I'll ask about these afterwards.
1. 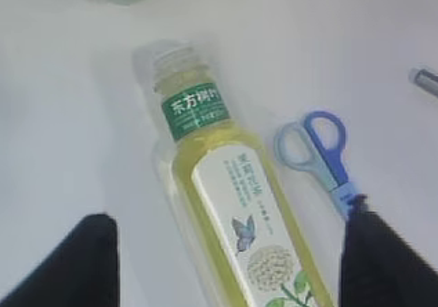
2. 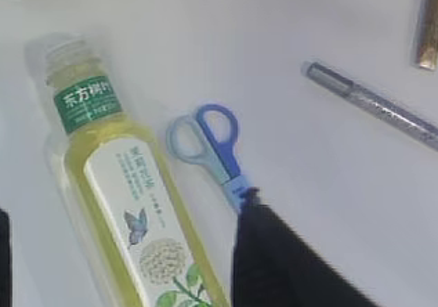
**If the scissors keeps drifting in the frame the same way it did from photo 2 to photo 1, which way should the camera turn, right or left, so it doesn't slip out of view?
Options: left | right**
right

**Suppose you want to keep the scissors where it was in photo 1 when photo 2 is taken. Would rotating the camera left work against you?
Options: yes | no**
no

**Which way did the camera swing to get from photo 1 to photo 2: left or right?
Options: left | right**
right

